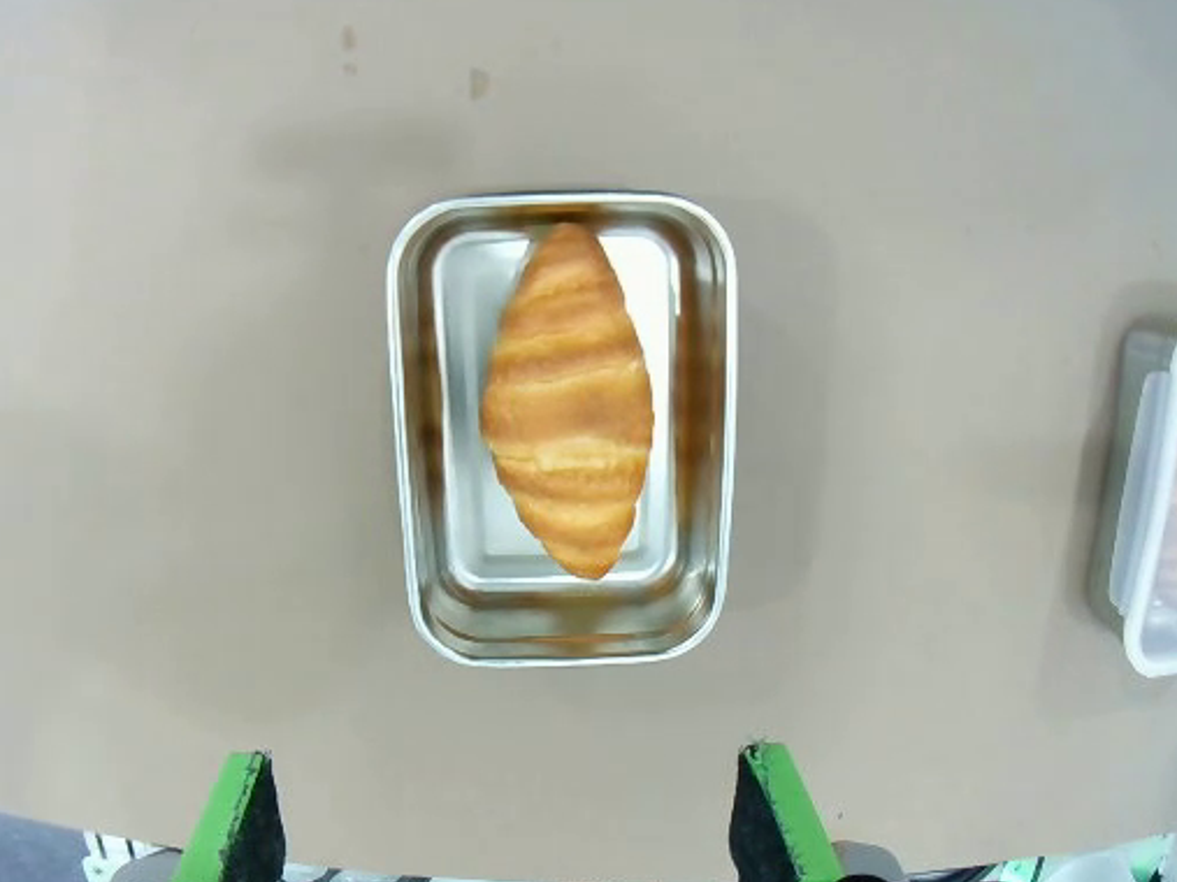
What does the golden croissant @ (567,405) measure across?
6.4 cm
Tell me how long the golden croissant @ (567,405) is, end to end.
12.0 cm
